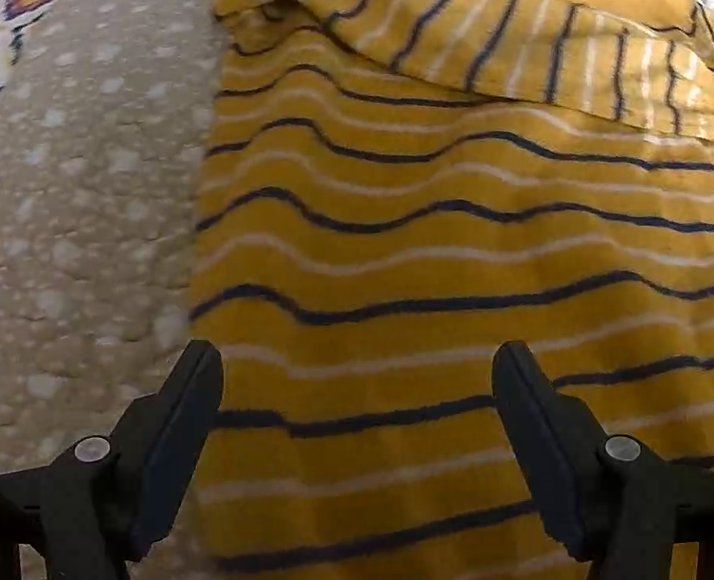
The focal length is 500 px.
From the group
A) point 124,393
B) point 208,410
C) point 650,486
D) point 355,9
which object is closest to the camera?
point 650,486

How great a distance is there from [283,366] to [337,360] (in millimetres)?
21

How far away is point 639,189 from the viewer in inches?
8.60

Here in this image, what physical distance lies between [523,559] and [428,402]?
0.206 ft

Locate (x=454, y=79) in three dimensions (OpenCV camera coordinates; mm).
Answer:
(51, -108, 237)

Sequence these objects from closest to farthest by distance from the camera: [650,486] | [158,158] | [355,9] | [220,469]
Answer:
[650,486]
[220,469]
[158,158]
[355,9]

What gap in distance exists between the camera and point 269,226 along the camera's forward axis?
0.565ft

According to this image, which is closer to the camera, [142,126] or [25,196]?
[25,196]

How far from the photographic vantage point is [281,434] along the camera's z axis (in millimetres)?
141

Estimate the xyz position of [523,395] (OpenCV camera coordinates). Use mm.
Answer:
(34, 22, 96)

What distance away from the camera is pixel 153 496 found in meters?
0.073

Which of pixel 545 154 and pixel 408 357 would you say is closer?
pixel 408 357

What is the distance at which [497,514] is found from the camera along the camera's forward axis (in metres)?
0.141

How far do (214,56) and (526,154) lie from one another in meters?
0.182

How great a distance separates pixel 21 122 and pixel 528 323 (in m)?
0.279

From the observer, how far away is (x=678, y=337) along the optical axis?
167mm

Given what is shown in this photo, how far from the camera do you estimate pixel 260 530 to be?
125 mm

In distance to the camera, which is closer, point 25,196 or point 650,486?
point 650,486

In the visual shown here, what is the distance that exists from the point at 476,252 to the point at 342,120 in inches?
3.48

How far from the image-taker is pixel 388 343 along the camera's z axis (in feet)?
0.565

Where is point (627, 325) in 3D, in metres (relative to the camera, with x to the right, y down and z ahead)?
(0.104, 0.016, 0.172)

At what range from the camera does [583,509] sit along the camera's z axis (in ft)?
0.225

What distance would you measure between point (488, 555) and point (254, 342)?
9.9 cm
